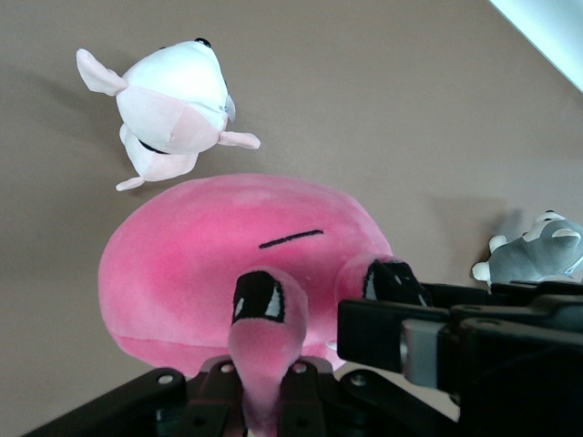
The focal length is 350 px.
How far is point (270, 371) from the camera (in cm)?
10.6
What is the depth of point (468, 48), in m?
0.631
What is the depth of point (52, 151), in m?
0.415
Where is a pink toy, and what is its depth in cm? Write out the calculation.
Position in the image: (238, 264)
Edge pixels: (155, 364), (350, 198)
Size in pixels = √((350 - 155)² + (364 - 198)²) = 256 px
True size ≈ 12.7 cm
Depth = focal length · true size / size in pixels = 350 · 12.7 / 256 = 17.4 cm
